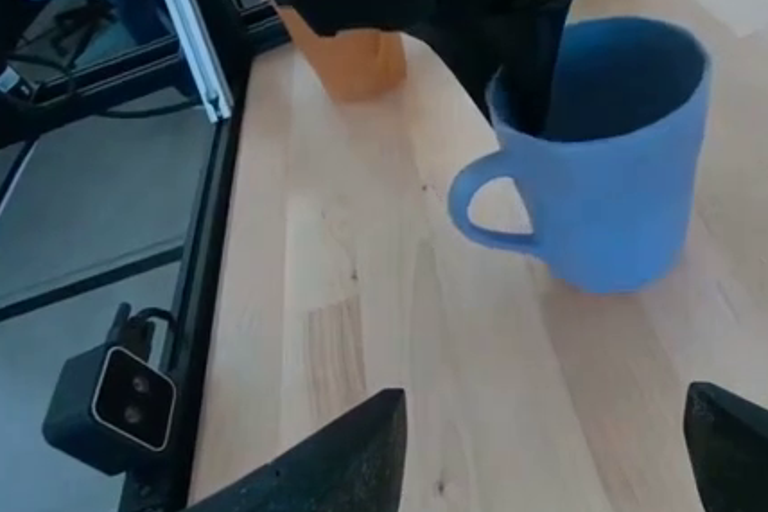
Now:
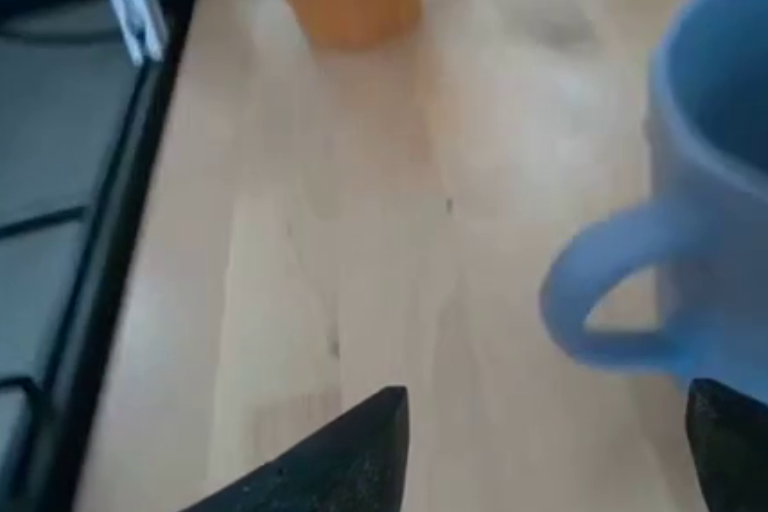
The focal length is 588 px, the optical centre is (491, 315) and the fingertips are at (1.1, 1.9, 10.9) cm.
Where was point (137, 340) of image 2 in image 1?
[232, 286]
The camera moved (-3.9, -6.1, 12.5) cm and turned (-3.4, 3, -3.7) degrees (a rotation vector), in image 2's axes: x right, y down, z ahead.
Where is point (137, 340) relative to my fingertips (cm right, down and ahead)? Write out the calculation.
Same point in image 1: (232, 286)
Lens distortion: small
Without the rotation = (232, 286) rotated by (3.4, -3, 3.7) degrees = (196, 232)
Shift in y = 232 - 340 = -108 px
Pixels from centre = 232 - 315 = -83 px
Depth = (focal length · move down - pixels from centre · move ahead) / shift = (588 · (-6.1) - (-83) · 12.5) / (-108) = (-3586.8 - (-1037.5)) / (-108) = -2549.3 / (-108) = 23.6 cm
Right of the camera ≈ -14.4 cm
Down from the camera ≈ 1.0 cm
From the fingertips = (right, down, depth) - fingertips = (-14.4, 1.0, 23.6) - (1.1, 1.9, 10.9) = (-15.5, -0.9, 12.7) cm
Would closing now pinch that exact spot? no
